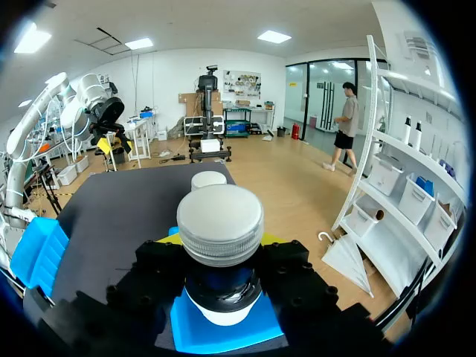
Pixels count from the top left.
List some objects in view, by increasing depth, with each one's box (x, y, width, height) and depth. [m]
- white round lid: [177, 184, 87, 83]; 0.070 m
- white round lid: [191, 171, 36, 19]; 0.171 m
- white umbrella: [318, 232, 55, 66]; 0.873 m
- black trash can: [112, 147, 13, 17]; 2.290 m
- red fire extinguisher: [292, 123, 8, 17]; 3.877 m
- black trash can: [277, 126, 9, 11]; 4.041 m

